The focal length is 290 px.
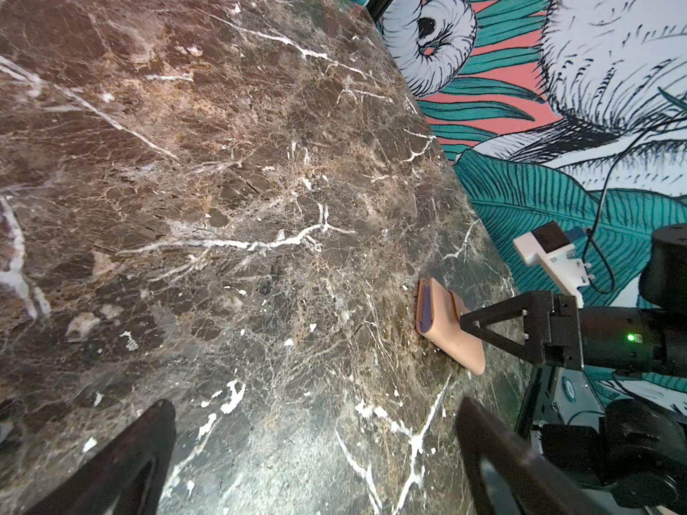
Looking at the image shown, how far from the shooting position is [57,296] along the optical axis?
0.489 ft

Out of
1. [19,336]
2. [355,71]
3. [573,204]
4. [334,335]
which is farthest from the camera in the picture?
[573,204]

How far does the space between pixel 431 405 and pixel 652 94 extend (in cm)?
54.7

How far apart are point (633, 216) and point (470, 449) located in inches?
25.19

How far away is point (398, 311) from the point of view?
1.129ft

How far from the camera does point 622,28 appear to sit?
474 mm

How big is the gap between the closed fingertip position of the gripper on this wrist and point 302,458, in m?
0.151

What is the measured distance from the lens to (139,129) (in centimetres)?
20.8

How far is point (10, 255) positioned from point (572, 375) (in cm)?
79.2

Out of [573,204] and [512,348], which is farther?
[573,204]

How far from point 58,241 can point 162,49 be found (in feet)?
0.628

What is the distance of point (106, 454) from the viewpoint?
66 mm

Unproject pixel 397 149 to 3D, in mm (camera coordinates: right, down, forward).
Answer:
(84, -164, 475)

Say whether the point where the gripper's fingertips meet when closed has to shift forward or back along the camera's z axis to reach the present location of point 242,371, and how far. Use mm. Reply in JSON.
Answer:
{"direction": "forward", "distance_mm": 110}

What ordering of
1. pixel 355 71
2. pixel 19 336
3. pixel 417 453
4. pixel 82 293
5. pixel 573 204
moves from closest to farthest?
1. pixel 19 336
2. pixel 82 293
3. pixel 417 453
4. pixel 355 71
5. pixel 573 204

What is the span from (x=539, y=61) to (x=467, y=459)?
0.658 m

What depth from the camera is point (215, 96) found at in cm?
26.8

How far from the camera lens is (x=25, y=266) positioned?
143 mm

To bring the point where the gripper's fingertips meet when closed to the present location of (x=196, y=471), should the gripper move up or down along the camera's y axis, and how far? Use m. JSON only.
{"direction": "down", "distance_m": 0.073}

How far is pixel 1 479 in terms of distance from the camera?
118 mm

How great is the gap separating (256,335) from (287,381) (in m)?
0.042

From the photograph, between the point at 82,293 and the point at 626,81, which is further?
the point at 626,81

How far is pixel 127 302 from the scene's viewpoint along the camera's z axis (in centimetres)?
17.1

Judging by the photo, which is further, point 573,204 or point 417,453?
point 573,204

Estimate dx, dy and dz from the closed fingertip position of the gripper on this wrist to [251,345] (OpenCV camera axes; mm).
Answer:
(-60, 14, 120)

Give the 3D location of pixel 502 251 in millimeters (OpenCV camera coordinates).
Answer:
(342, -13, 675)

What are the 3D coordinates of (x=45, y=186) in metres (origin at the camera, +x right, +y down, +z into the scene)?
(-0.186, -0.041, 0.159)
